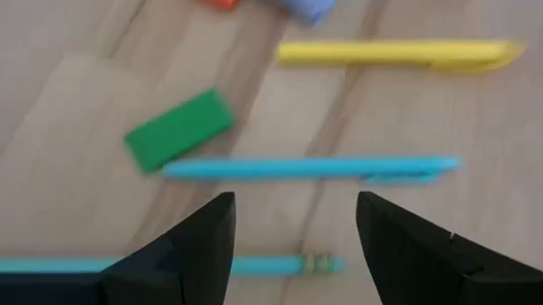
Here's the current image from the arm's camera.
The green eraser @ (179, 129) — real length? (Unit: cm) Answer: 5.0 centimeters
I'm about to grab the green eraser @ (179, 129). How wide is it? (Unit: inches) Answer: 0.8 inches
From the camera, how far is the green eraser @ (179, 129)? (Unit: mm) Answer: 153 millimeters
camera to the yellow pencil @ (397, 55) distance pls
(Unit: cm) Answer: 17.6 centimeters
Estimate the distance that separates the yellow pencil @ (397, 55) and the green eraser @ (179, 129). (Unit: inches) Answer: 4.7 inches
